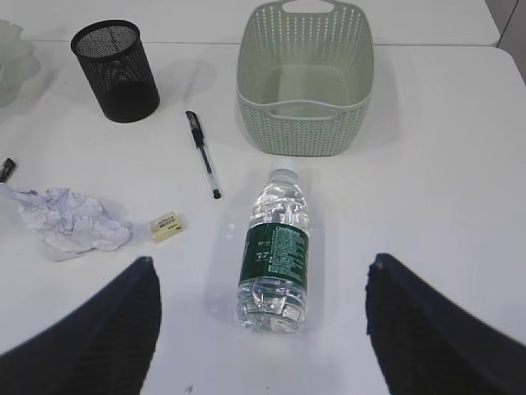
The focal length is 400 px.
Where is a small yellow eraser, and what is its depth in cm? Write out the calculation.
Pixel: (167, 225)
Endpoints: (159, 217), (169, 236)
Apparent span = √((169 - 159)² + (236 - 217)²) = 21 px
Actual span ≈ 2.3 cm
Depth = focal length · actual span / apparent span = 400 · 2.3 / 21 = 43.8 cm
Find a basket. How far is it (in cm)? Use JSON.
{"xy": [306, 67], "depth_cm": 59.5}
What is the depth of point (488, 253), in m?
0.404
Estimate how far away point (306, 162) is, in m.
0.488
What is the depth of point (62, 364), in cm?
6.8
